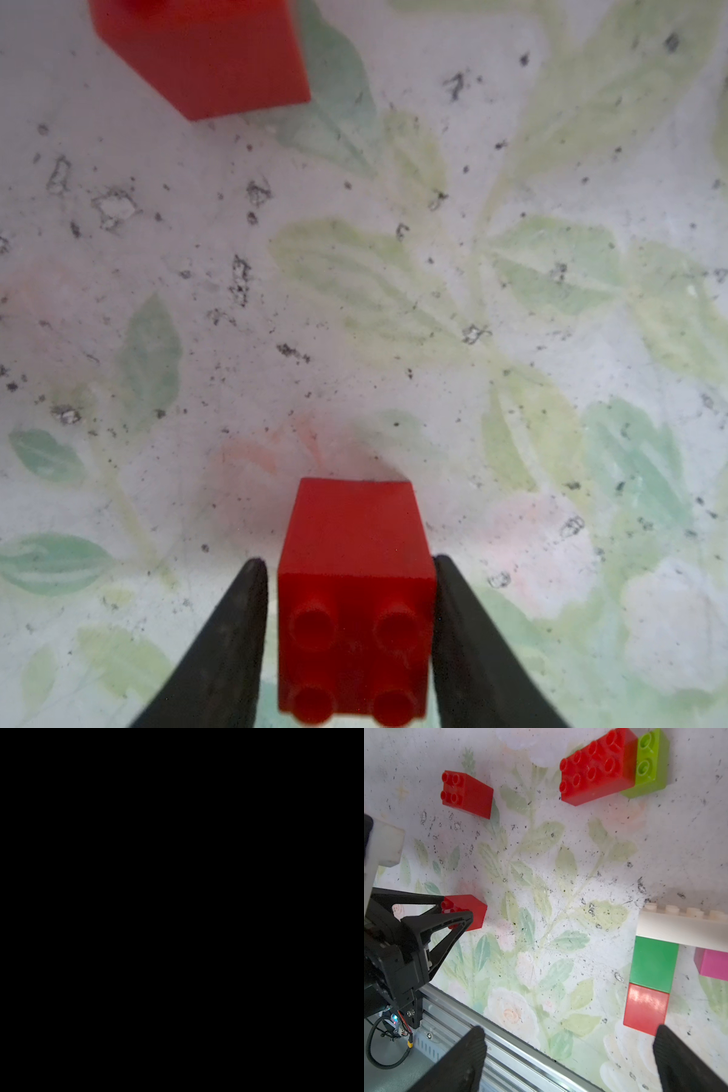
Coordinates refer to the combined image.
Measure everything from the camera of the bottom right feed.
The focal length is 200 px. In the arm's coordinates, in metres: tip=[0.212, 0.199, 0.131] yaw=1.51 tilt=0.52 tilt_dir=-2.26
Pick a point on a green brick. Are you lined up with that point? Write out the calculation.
Green brick: pixel (653, 964)
Spot straight below the gripper: (621, 953)
Error right in the image ≈ 0.031 m
Error up in the image ≈ 0.007 m, after correcting for the viewing angle (in raw pixels, the point is below the landing spot)
Image right, in the arm's axes = (cos(yaw), sin(yaw)) = (cos(1.51), sin(1.51)) = (0.061, 0.998)
Image up, in the arm's axes = (-sin(yaw), cos(yaw)) = (-0.998, 0.061)
Move = error right × image right + error up × image up = 0.031 × (0.061, 0.998) + 0.007 × (-0.998, 0.061) = (-0.005, 0.031) m
Target = tip + move = (0.212, 0.199) + (-0.005, 0.031) = (0.207, 0.230) m
Distance to move = √((-0.005)² + 0.031²) = 0.031 m
Lined up (within 0.02 m)? 0.031 ≥ 0.02, so no
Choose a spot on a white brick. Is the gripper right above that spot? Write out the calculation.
White brick: pixel (686, 929)
Spot straight below the gripper: (621, 953)
Error right in the image ≈ 0.051 m
Error up in the image ≈ 0.034 m
Image right, in the arm's axes = (cos(yaw), sin(yaw)) = (cos(1.51), sin(1.51)) = (0.061, 0.998)
Image up, in the arm's axes = (-sin(yaw), cos(yaw)) = (-0.998, 0.061)
Move = error right × image right + error up × image up = 0.051 × (0.061, 0.998) + 0.034 × (-0.998, 0.061) = (-0.031, 0.053) m
Target = tip + move = (0.212, 0.199) + (-0.031, 0.053) = (0.181, 0.252) m
Distance to move = √((-0.031)² + 0.053²) = 0.061 m
Lined up (within 0.02 m)? 0.061 ≥ 0.02, so no
